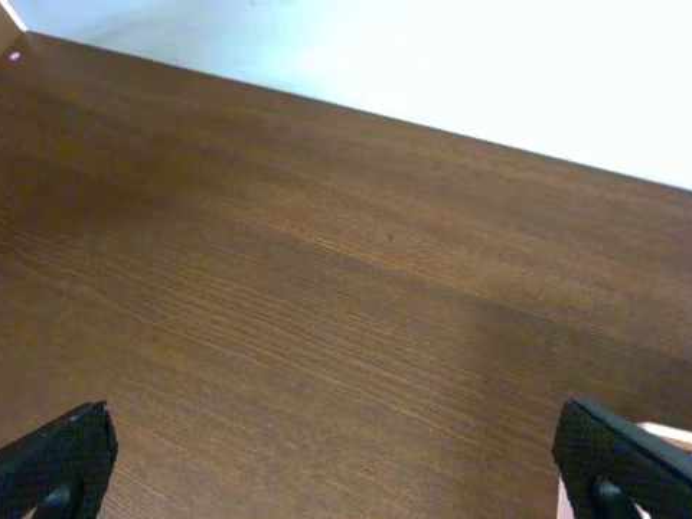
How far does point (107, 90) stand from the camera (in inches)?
19.12

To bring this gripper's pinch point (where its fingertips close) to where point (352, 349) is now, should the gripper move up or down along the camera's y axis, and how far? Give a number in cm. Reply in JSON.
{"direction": "down", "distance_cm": 3.3}

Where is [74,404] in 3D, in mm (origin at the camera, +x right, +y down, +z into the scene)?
(-202, 108, 342)

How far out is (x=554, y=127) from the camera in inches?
15.38

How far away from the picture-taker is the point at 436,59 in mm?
375

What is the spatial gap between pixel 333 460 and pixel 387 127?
0.959 feet

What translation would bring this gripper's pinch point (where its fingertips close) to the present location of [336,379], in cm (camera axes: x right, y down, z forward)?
(-0.5, 5.3, 24.4)

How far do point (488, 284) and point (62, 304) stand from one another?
1.126 ft

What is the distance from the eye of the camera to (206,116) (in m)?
0.461

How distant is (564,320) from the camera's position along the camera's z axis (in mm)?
349

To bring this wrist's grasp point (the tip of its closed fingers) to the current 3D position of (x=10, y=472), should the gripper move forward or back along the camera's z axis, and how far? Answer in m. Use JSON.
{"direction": "back", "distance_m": 0.029}

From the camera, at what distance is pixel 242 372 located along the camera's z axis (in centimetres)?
34.5

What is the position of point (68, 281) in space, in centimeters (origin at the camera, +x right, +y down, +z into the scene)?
(-23.3, 1.9, 38.8)

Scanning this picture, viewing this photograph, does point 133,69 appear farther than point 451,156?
Yes

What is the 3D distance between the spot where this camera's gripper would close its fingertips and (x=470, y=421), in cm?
25.5

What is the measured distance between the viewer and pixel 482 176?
0.410 m

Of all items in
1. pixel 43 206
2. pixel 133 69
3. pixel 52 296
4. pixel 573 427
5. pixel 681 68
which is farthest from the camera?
pixel 133 69

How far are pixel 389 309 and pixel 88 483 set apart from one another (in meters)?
0.287

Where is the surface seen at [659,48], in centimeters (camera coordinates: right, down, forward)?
(20.4, -13.8, 30.5)

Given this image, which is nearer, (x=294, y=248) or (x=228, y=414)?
(x=228, y=414)

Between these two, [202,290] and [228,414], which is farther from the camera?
[202,290]

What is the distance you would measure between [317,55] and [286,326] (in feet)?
0.786

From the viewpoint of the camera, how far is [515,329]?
0.348 metres

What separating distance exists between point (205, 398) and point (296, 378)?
6.8cm

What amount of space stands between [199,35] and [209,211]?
0.178 meters

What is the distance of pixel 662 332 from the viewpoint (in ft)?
1.118

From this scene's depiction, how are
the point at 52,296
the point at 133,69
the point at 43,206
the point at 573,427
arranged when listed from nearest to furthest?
the point at 573,427 → the point at 52,296 → the point at 43,206 → the point at 133,69
